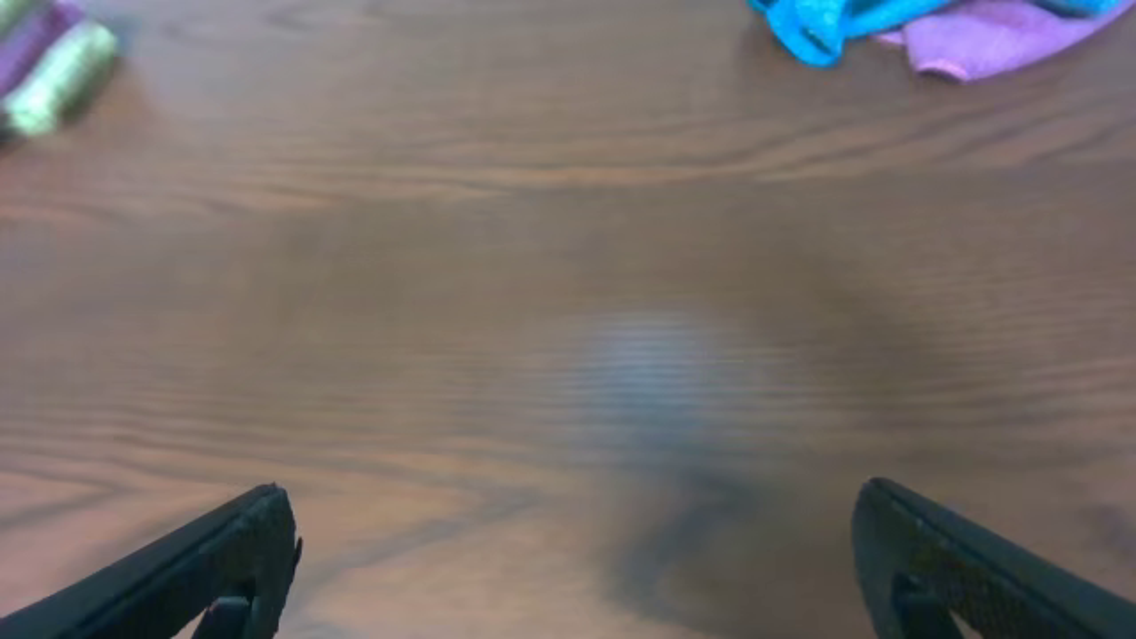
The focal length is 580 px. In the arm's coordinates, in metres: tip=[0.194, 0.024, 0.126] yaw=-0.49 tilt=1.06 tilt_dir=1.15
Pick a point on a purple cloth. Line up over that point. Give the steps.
Purple cloth: at (977, 41)
Where the gripper would land: (613, 637)
Gap right in the picture: about 0.223 m
Gap up in the picture: about 0.294 m
Picture right, in the arm's axes = (cos(yaw), sin(yaw)) = (cos(-0.49), sin(-0.49)) = (0.882, -0.471)
Picture up, in the arm's axes = (-sin(yaw), cos(yaw)) = (0.471, 0.882)
Move = gap right * picture right + gap up * picture up = 0.223 * (0.882, -0.471) + 0.294 * (0.471, 0.882) = (0.335, 0.154) m
Target = tip + move = (0.194, 0.024) + (0.335, 0.154) = (0.529, 0.178) m
Distance to move = sqrt(0.335^2 + 0.154^2) = 0.369 m
Lined up already (within 0.02 m)? 0.369 >= 0.02, so no
